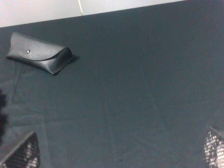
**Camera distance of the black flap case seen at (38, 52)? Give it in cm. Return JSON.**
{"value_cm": 48.5}

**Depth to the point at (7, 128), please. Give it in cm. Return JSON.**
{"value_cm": 41.1}

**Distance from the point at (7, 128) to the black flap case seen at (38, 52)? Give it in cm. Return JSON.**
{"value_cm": 17.8}

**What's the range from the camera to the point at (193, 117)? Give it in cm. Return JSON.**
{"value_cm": 37.9}

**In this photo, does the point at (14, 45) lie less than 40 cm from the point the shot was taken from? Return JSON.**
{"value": false}

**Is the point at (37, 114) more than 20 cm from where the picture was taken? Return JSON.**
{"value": true}

